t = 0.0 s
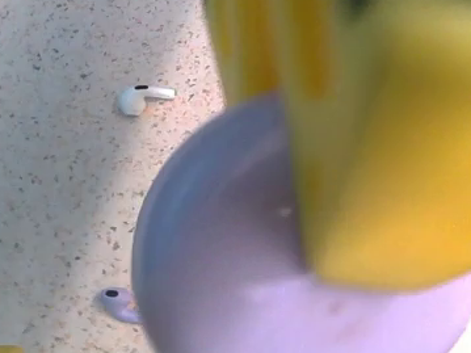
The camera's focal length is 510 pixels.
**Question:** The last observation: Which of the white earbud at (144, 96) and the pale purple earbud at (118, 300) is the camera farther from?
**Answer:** the white earbud

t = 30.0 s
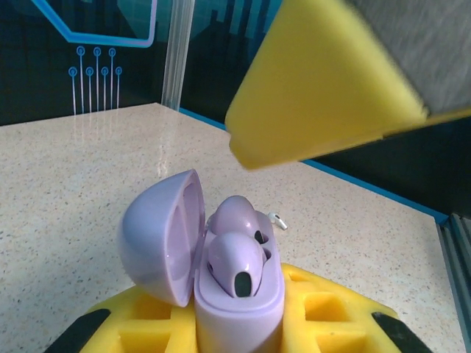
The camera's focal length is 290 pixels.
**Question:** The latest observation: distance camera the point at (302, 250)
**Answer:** 14.5 in

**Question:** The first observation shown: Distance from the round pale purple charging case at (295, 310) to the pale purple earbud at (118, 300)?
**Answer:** 8.1 in

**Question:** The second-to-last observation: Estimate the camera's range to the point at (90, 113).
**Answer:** 12.0 in

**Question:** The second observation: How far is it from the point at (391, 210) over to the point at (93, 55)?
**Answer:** 25.8 in

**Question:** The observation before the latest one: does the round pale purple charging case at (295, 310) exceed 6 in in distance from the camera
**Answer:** no

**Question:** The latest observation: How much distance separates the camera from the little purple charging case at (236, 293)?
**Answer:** 2.3 in

